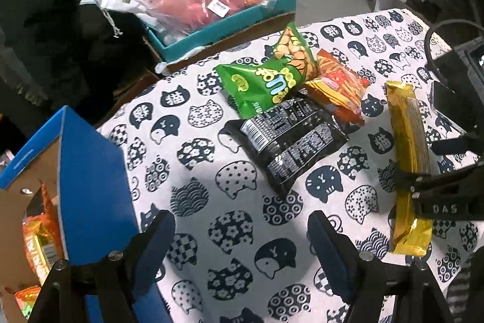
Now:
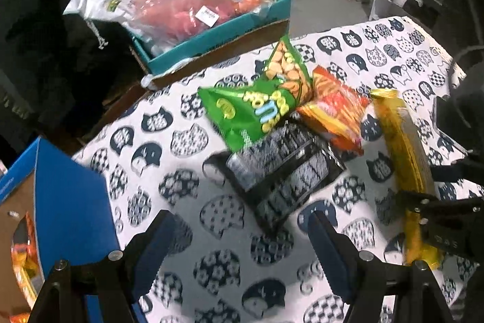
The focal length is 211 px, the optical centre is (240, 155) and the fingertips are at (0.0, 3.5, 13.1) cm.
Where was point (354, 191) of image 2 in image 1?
[357, 160]
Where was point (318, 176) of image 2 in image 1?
[324, 142]
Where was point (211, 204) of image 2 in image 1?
[226, 168]
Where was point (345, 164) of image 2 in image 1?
[349, 135]
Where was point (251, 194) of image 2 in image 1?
[263, 154]
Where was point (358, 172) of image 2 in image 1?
[361, 143]
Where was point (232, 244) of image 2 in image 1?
[245, 204]
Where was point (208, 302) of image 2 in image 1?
[222, 261]
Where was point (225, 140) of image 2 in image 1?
[239, 112]
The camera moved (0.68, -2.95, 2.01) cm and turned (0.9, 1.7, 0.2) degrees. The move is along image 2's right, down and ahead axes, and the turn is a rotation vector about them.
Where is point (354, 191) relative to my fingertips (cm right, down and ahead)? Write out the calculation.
In image 1: (357, 160)
Lens distortion: too large to triangulate
Estimated depth ≈ 19.4 cm
Right of the camera ≈ 11.8 cm
Down from the camera ≈ 3.7 cm
Offset = (right, down, depth) − fingertips = (11.8, 3.7, 19.4) − (0.0, 3.5, 13.1) = (11.8, 0.2, 6.3) cm
Would the fingertips close on that exact spot? no
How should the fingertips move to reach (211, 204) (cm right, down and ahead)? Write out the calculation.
In image 1: (226, 168)
Lens distortion: small
With the camera's turn undone = (226, 168) rotated by (-0.9, -1.7, -0.2) degrees = (220, 171)
Parallax in y = 171 − 204 = -33 px
Pixels from centre = 171 − 155 = 16 px
Depth = (focal length × move down − pixels from centre × move ahead) / parallax = (211 × (-2.95) − 16 × 2.01) / (-33) = (-622.45 − 32.16) / (-33) = -654.61 / (-33) = 19.8 cm
Right of the camera = (x − centre x) × depth / focal length = (211 − 240) × 19.8 / 211 = -2.7 cm
Down from the camera = (y − centre y) × depth / focal length = (204 − 155) × 19.8 / 211 = 4.6 cm
Offset = (right, down, depth) − fingertips = (-2.7, 4.6, 19.8) − (0.0, 3.5, 13.1) = (-2.7, 1.1, 6.7) cm
Would the fingertips close on that exact spot? no
